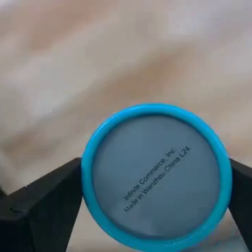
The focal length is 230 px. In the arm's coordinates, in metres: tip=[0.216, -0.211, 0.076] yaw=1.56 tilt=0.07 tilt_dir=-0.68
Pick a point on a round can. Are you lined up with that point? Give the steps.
Round can: at (156, 174)
Spot straight below the gripper: (153, 167)
Error right in the picture ~ 0.000 m
Error up in the picture ~ 0.004 m
Picture right, in the arm's axes = (cos(yaw), sin(yaw)) = (cos(1.56), sin(1.56)) = (0.011, 1.000)
Picture up, in the arm's axes = (-sin(yaw), cos(yaw)) = (-1.000, 0.011)
Move = error right * picture right + error up * picture up = 0.000 * (0.011, 1.000) + 0.004 * (-1.000, 0.011) = (-0.004, 0.000) m
New position = tip + move = (0.216, -0.211) + (-0.004, 0.000) = (0.212, -0.211) m
Distance to move = sqrt((-0.004)**2 + 0.000**2) = 0.004 m
Lined up (within 0.02 m)? 0.004 < 0.02, so yes
